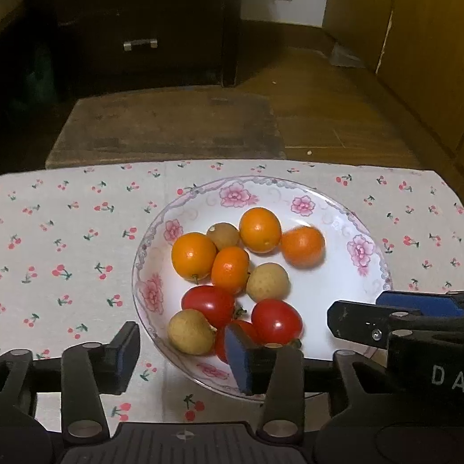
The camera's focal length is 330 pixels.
Q1. Taking the brown longan as the fixed target, in which direction, right or left, must the plate at pixel (366, 239) travel within the frame?
(A) left
(B) right
A1. (A) left

Q2. In image coordinates, must the plate at pixel (366, 239) move up or down to reach the brown longan?
(A) down
(B) up
A2. (A) down

Q3. Check this for me: is the brown longan narrower than 0.07 meters?
(A) No
(B) Yes
A3. (B) Yes

